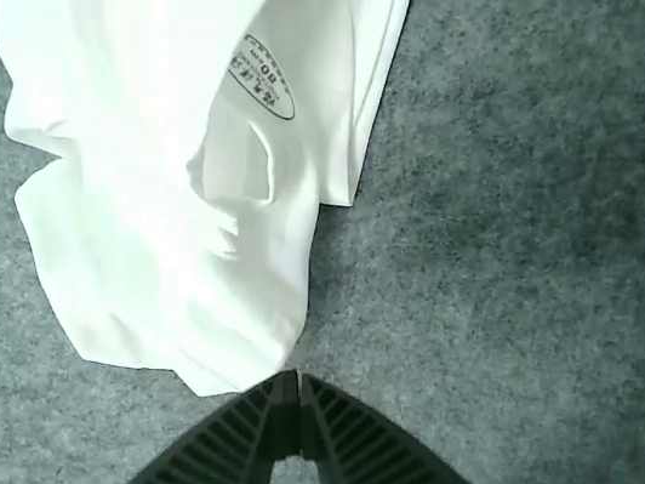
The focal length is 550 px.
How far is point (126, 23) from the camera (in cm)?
13.3
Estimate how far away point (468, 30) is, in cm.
18.5
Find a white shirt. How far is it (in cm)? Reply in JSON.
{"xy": [177, 182], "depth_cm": 13.9}
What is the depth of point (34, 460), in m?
0.23
